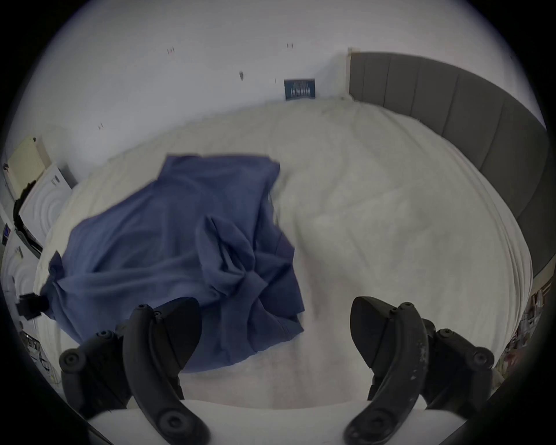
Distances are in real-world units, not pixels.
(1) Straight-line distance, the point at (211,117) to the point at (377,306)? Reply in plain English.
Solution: As the crow flies, the point at (211,117) to the point at (377,306) is 0.874m.
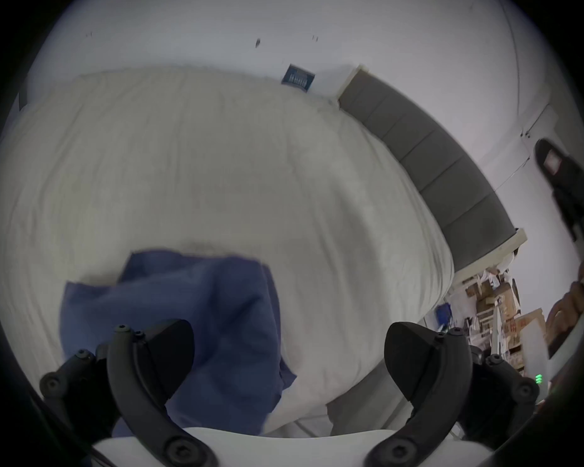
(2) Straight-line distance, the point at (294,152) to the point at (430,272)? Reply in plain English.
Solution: As the crow flies, the point at (294,152) to the point at (430,272) is 0.479m.
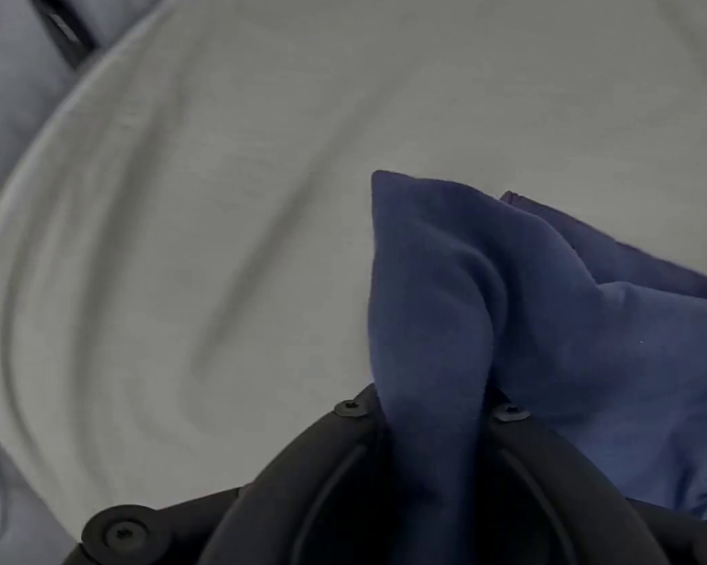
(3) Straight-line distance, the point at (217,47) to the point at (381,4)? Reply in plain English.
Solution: As the crow flies, the point at (217,47) to the point at (381,4) is 0.192m.
